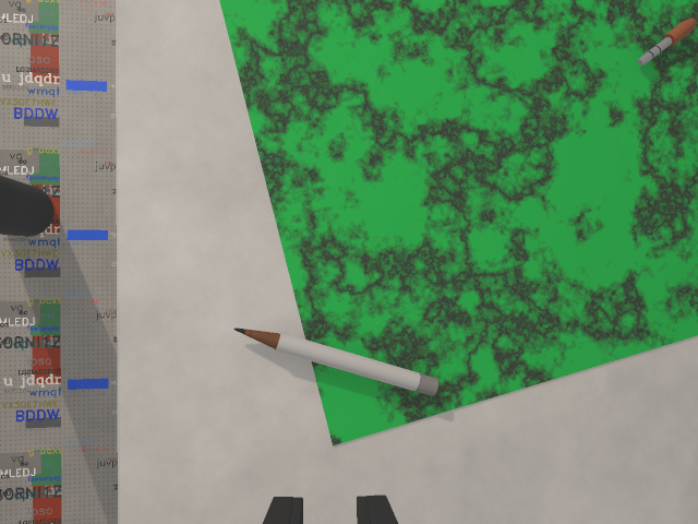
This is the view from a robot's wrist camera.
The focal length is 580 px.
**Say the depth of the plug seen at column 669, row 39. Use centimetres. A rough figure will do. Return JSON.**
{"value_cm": 44}

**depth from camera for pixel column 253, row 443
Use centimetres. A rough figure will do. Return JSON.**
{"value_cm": 40}

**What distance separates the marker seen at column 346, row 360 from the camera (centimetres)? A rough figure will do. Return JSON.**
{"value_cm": 40}

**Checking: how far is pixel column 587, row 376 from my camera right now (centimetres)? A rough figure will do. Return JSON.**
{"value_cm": 44}

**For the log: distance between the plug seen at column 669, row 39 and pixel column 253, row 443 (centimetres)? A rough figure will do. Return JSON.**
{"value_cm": 43}

